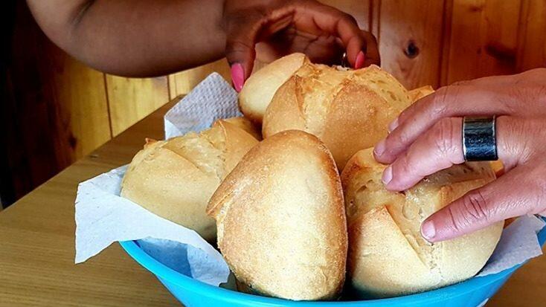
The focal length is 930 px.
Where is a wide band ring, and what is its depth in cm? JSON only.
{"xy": [479, 139], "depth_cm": 47.0}
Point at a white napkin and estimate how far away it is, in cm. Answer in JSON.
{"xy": [193, 248], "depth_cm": 50.9}
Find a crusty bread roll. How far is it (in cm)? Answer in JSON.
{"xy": [283, 219], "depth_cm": 47.0}
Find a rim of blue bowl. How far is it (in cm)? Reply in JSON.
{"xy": [268, 299], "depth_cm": 46.7}
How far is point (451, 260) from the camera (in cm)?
48.4
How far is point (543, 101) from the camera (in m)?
0.49
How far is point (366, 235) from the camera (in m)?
0.49
